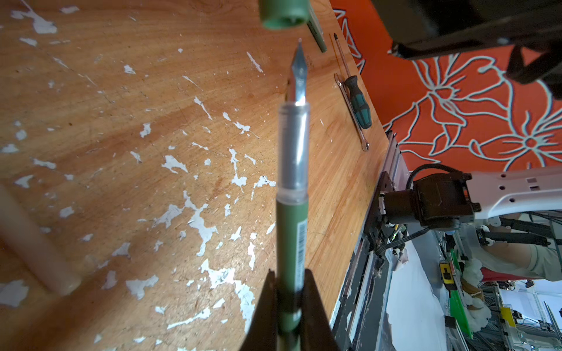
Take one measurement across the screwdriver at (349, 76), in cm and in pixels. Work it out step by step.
True size ≈ 20.6 cm
Edge pixels: (335, 34), (367, 128)
Apparent size = √((367 − 335)² + (128 − 34)²) = 99 px
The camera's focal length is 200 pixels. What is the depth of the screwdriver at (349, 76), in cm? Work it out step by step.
Depth = focal length × true size ÷ apparent size = 200 × 20.6 ÷ 99 = 41.6 cm
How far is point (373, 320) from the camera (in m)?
0.311
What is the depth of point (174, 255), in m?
0.144
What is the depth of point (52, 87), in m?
0.119
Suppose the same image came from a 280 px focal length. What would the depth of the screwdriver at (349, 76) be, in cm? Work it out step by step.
Depth = focal length × true size ÷ apparent size = 280 × 20.6 ÷ 99 = 58.3 cm
